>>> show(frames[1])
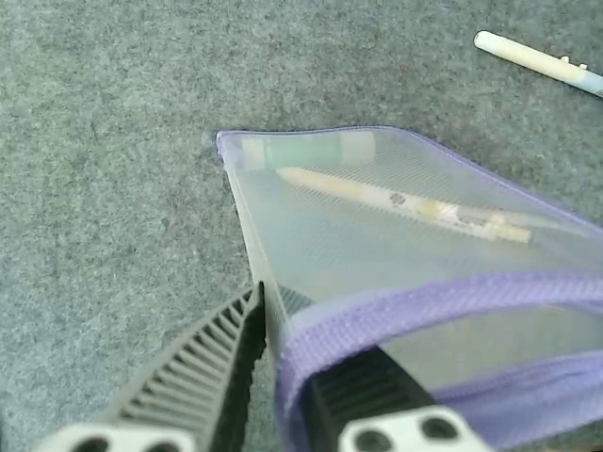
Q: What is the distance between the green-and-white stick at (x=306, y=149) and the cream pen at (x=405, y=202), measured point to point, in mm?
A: 71 mm
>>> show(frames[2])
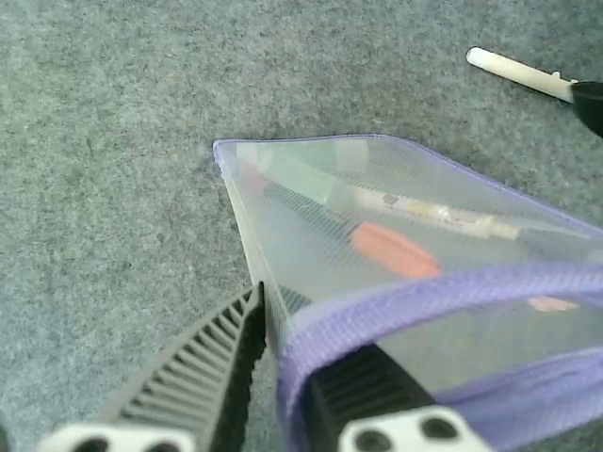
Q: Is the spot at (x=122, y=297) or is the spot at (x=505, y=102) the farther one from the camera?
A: the spot at (x=505, y=102)
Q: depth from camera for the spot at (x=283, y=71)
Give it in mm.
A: 293 mm
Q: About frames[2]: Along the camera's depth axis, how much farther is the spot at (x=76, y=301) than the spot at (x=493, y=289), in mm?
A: 171 mm
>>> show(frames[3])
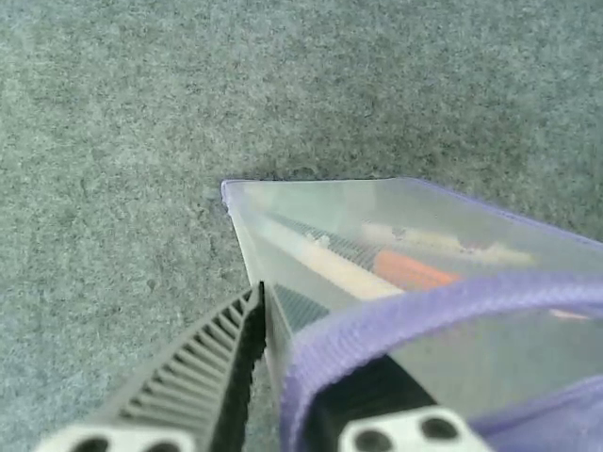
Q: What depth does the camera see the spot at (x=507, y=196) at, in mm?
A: 305 mm
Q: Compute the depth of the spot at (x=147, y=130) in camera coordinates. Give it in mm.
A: 277 mm
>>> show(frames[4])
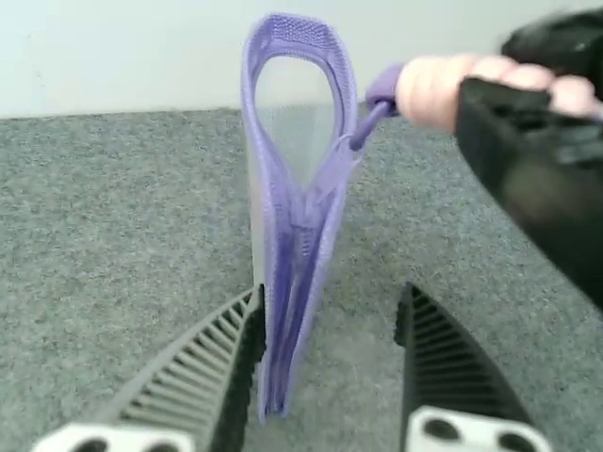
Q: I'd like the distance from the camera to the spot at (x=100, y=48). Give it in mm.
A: 361 mm
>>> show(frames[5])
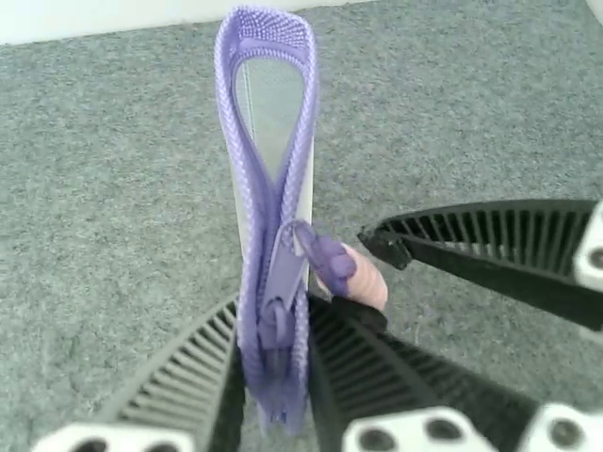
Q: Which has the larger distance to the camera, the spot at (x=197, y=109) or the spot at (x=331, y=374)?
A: the spot at (x=197, y=109)
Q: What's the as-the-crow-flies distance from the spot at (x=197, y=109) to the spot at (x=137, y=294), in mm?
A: 181 mm
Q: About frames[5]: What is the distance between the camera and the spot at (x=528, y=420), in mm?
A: 72 mm
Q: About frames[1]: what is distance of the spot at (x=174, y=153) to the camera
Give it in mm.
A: 276 mm
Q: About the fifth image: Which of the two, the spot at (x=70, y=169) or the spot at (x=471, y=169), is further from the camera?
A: the spot at (x=471, y=169)
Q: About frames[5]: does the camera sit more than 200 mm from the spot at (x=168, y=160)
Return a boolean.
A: true
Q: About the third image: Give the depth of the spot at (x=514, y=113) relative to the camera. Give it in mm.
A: 309 mm
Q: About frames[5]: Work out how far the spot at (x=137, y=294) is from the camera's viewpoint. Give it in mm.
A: 302 mm
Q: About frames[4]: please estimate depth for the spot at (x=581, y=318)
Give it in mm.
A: 407 mm
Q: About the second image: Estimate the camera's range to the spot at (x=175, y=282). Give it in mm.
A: 270 mm
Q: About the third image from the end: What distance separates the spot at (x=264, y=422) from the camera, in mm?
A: 281 mm
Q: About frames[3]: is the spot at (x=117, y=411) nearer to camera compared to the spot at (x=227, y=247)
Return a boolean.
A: true
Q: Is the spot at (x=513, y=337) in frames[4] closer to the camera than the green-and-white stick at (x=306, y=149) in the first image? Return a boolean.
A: false
